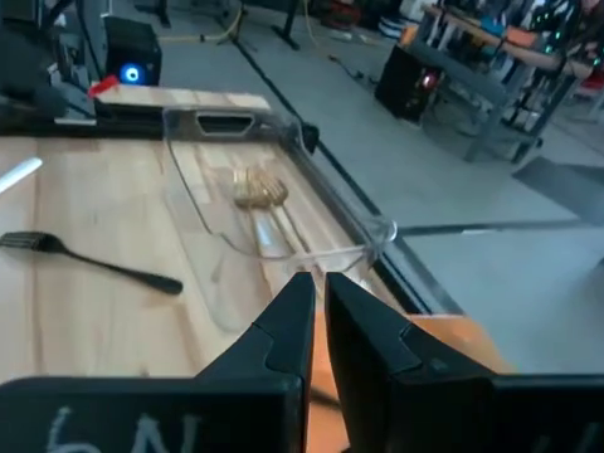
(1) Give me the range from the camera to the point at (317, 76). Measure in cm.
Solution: about 376.1 cm
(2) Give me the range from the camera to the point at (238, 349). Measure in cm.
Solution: about 6.6 cm
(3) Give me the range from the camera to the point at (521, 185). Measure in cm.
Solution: about 304.7 cm
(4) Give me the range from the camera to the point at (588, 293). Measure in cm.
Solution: about 218.7 cm
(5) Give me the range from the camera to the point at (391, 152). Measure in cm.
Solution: about 289.9 cm
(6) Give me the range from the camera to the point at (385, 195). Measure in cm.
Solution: about 240.7 cm
